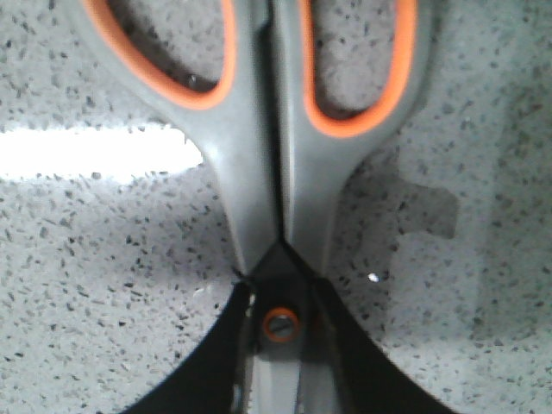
<question>What's nearer the camera in this picture, the point at (319, 360) or the point at (153, 280)?</question>
<answer>point at (319, 360)</answer>
<question>How far from the camera would you say the point at (131, 122) is? Give it in cm.</question>
<answer>10.8</answer>
<question>What distance is the point at (62, 293) from the camera at? Give it in cm.</question>
<answer>12.5</answer>
